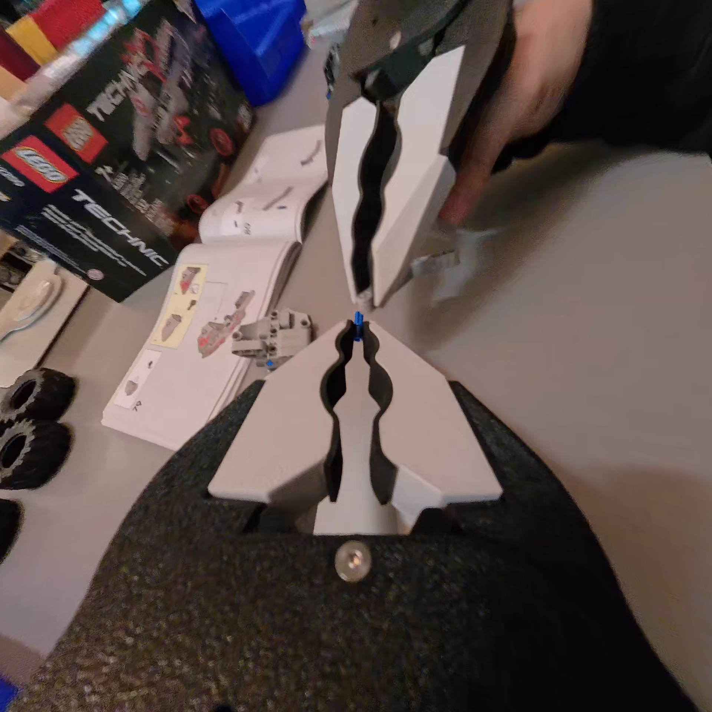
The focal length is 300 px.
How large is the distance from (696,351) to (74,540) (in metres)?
0.393

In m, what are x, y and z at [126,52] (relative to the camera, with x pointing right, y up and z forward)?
(-0.206, 0.272, 0.268)

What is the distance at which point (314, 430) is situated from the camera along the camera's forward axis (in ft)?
0.259

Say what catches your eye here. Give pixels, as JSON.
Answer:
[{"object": "small blue pin", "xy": [358, 325]}]

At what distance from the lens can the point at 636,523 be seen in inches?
4.94

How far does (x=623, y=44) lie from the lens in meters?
0.152

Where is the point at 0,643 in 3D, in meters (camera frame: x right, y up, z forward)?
(-0.231, -0.186, 0.194)

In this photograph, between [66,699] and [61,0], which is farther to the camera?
[61,0]

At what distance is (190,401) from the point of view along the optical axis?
233 millimetres

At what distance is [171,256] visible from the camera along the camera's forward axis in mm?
322

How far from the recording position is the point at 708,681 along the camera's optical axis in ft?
0.336

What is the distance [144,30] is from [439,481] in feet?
1.487

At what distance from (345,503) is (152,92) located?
40.7cm

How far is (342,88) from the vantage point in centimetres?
15.7

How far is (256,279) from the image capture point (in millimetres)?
259

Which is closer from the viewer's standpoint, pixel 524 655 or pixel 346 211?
pixel 524 655

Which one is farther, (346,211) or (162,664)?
(346,211)

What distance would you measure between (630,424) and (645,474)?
0.86 inches
